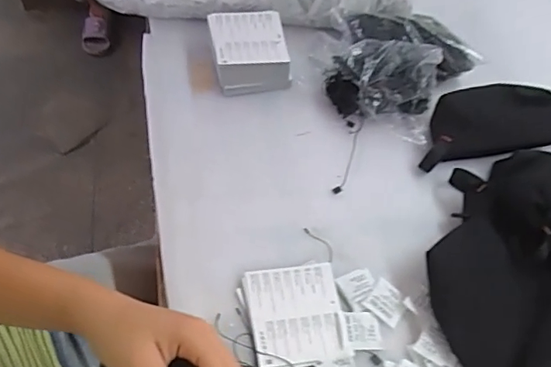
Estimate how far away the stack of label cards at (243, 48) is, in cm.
67.5
